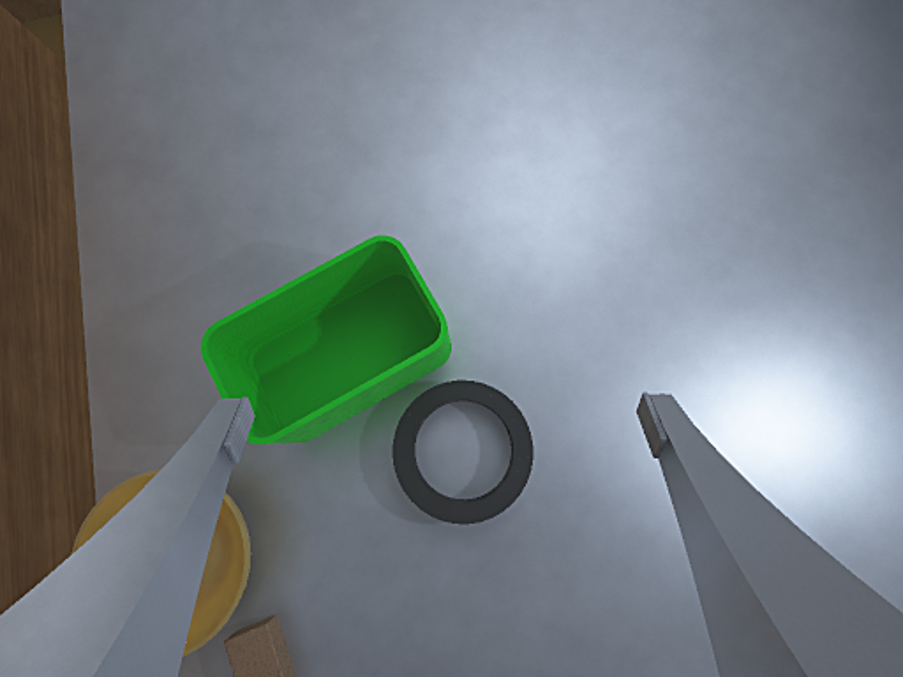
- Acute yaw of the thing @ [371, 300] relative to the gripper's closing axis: 29 degrees
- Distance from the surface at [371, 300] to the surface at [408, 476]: 0.146 meters
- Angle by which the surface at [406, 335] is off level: 0 degrees
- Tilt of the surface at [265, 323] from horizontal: 90 degrees
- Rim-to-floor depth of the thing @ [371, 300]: 0.078 meters
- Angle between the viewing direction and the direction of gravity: 11 degrees
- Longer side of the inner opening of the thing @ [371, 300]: 0.147 meters
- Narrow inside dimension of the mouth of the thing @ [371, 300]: 0.083 meters
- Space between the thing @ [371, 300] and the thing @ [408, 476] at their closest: 0.014 meters
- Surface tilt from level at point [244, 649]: 0 degrees
